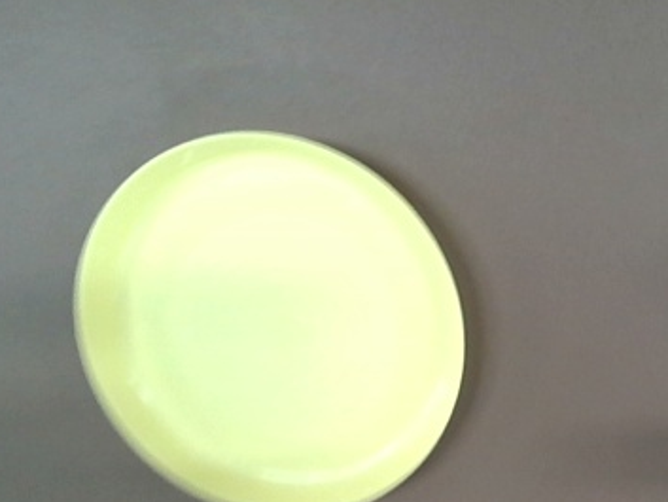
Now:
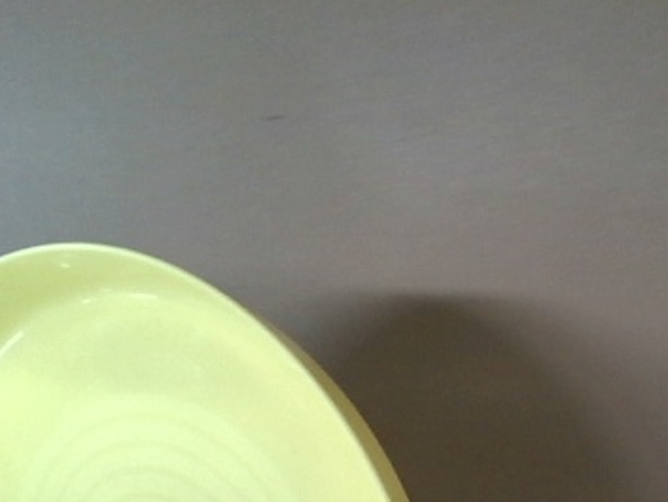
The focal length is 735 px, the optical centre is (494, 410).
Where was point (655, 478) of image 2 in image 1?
[46, 330]
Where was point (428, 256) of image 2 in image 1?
out of view
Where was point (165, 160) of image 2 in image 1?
out of view
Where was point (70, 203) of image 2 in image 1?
out of view
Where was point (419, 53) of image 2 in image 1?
out of view
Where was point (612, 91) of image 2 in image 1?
out of view
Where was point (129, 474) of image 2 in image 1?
out of view
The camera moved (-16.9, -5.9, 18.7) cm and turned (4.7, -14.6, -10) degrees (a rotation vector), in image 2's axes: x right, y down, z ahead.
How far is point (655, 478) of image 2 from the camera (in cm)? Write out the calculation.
Match in image 1: (46, 330)
Lens distortion: small
Without the rotation = (46, 330) rotated by (-4.7, 14.6, 10) degrees = (287, 343)
Shift in x = 287 - 655 = -368 px
Pixels from centre = 287 - 494 = -207 px
Depth = (focal length * move right - pixels from centre * move ahead) / shift = (735 * (-16.9) - (-207) * 18.7) / (-368) = (-12421.5 - (-3870.9)) / (-368) = -8550.6 / (-368) = 23.2 cm
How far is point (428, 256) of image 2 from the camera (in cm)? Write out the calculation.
Match in image 1: out of view, so can't triangulate
Depth by eye: about 23.9 cm
